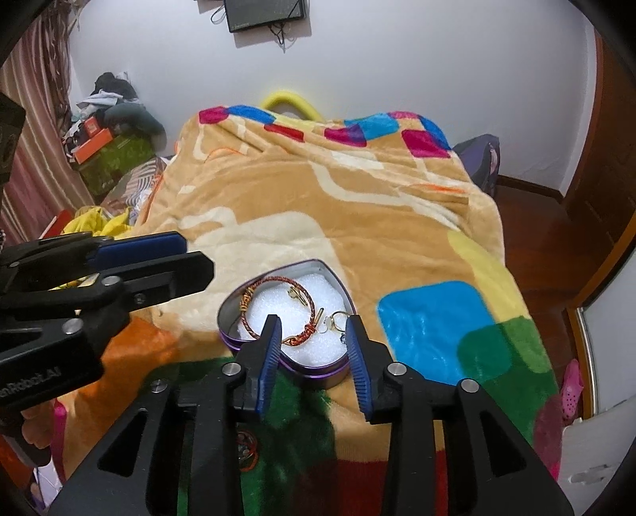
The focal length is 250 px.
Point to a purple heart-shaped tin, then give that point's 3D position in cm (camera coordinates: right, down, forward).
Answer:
[330,373], at (1.3, 6.8, 14.0)

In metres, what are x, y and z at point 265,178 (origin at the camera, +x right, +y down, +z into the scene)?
(-0.059, -0.112, 0.313)

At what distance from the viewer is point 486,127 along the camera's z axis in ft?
3.30

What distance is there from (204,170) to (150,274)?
1.536ft

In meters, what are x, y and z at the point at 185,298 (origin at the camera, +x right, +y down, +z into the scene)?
(-0.126, 0.036, 0.224)

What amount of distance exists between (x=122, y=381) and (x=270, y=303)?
147mm

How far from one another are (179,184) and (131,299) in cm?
51.6

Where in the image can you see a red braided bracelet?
(274, 298)

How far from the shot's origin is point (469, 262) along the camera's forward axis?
0.21 m

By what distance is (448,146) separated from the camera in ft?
1.65

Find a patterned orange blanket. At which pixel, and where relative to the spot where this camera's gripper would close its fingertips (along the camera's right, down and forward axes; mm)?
[358, 206], offset (56, -102, 153)

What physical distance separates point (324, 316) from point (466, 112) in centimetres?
148.4

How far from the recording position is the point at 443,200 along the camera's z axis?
0.36 meters

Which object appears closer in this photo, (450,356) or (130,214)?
(450,356)

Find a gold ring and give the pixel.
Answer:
[338, 320]

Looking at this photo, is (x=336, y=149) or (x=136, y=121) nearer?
(x=336, y=149)

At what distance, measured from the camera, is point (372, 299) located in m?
0.21

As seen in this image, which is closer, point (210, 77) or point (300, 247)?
point (300, 247)

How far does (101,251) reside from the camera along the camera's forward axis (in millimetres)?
90

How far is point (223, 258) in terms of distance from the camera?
26.0 cm

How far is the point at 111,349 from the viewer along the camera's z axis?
156 mm
